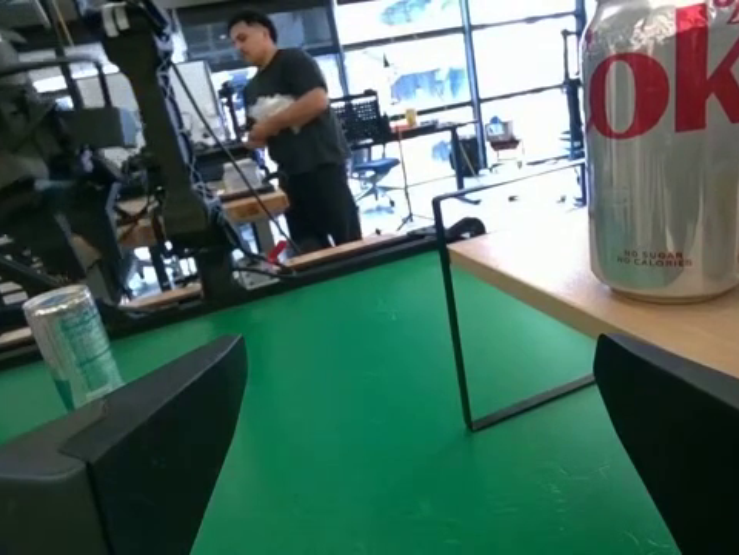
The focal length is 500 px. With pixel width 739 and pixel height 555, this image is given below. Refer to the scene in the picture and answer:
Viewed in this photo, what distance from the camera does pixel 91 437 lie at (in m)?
0.064

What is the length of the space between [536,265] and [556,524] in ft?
0.478

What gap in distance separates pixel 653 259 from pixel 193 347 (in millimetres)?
554

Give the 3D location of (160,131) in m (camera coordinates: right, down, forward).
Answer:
(-0.264, -0.184, 0.642)

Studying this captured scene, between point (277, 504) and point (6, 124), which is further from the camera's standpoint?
point (6, 124)

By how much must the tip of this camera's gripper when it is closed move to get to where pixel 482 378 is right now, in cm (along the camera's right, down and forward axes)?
(8.1, 6.6, 30.9)

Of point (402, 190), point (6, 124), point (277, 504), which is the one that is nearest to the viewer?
point (277, 504)

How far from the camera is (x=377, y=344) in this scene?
50.5 cm

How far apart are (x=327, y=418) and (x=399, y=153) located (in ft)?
9.658

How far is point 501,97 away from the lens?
3442 mm

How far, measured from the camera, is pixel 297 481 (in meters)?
0.344

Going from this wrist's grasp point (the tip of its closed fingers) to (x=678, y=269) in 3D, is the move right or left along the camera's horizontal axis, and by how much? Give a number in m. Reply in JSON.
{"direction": "right", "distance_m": 0.102}

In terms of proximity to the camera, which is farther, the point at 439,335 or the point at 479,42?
the point at 479,42

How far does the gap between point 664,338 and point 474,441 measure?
0.201 meters

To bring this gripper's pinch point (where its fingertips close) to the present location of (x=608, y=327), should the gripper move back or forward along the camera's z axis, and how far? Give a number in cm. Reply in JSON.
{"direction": "forward", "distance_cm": 7.9}

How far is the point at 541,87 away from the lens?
11.335 ft

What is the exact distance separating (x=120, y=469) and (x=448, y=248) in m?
0.266

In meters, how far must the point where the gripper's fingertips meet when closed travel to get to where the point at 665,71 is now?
0.135

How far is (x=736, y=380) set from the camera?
7.9 centimetres

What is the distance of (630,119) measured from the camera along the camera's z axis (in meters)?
0.174

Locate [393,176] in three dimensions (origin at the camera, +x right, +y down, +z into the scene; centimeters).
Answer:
(15.7, -65.2, 324.5)

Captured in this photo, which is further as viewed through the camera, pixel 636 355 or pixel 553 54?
pixel 553 54

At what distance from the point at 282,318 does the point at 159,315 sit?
227 millimetres

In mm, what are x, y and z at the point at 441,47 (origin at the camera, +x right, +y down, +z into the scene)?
(484, -1549, 3347)

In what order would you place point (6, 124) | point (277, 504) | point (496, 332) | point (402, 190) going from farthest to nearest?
point (402, 190), point (496, 332), point (6, 124), point (277, 504)

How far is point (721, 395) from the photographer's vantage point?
7.3cm

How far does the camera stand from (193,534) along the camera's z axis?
0.085 m
